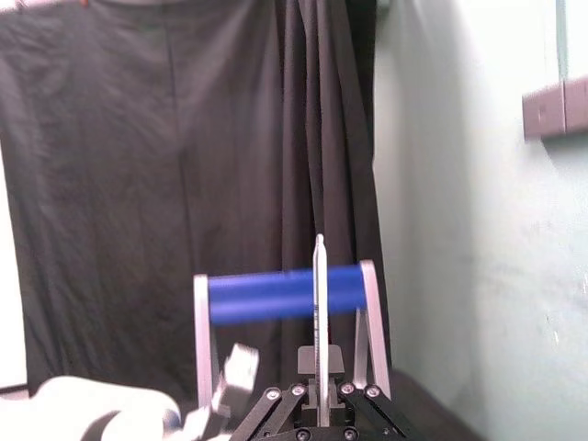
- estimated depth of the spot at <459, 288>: 1.011m
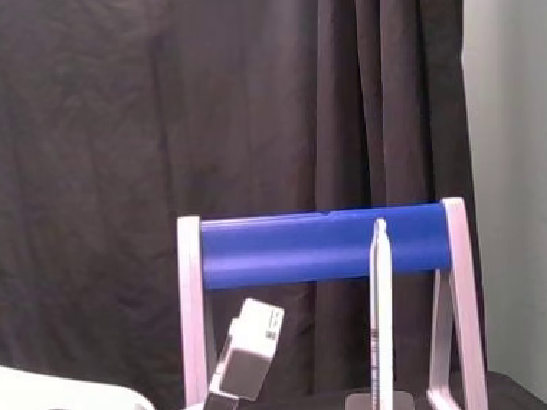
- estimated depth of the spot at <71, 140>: 1.366m
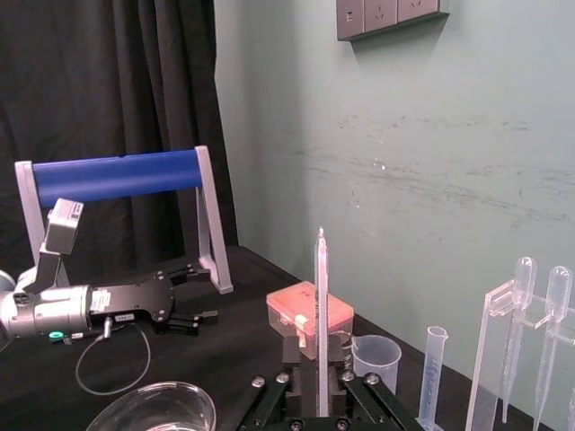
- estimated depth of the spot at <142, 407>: 0.296m
